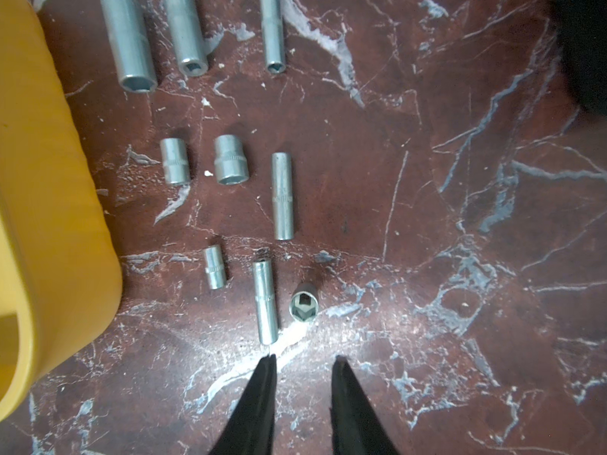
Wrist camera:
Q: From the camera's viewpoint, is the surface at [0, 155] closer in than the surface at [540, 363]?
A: Yes.
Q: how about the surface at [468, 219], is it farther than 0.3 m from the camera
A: No.
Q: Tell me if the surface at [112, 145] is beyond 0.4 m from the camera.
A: No.
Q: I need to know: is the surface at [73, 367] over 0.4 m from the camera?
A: No.
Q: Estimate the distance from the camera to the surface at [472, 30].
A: 0.138 m.
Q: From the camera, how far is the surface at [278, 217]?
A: 0.148 m.
